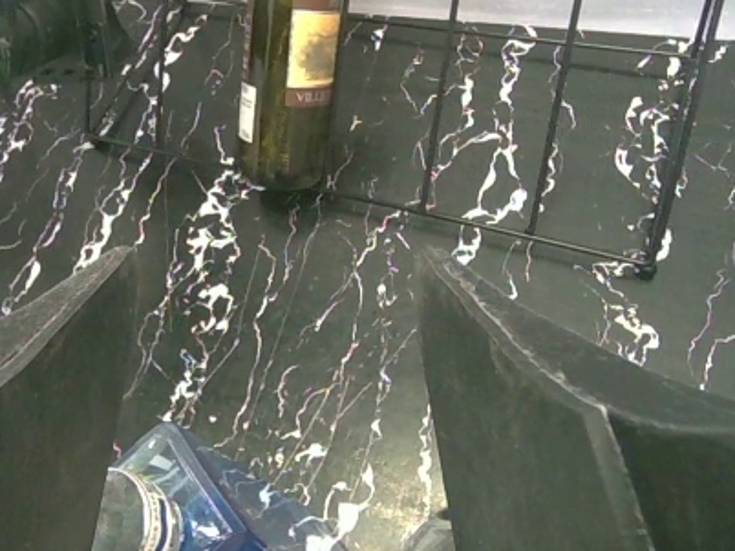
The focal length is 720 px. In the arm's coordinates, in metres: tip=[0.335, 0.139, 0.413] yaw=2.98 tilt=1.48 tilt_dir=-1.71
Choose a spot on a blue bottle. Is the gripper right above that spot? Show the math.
Blue bottle: pixel (194, 529)
Where the gripper would land: (432, 539)
Gap right in the picture: about -0.058 m
Gap up in the picture: about -0.033 m
Picture right, in the arm's axes = (cos(yaw), sin(yaw)) = (cos(2.98), sin(2.98)) = (-0.987, 0.161)
Picture up, in the arm's axes = (-sin(yaw), cos(yaw)) = (-0.161, -0.987)
Move = gap right * picture right + gap up * picture up = -0.058 * (-0.987, 0.161) + (-0.033) * (-0.161, -0.987) = (0.063, 0.023) m
Target = tip + move = (0.335, 0.139) + (0.063, 0.023) = (0.398, 0.162) m
Distance to move = sqrt(0.063^2 + 0.023^2) = 0.067 m
Lined up (within 0.02 m)? 0.067 >= 0.02, so no
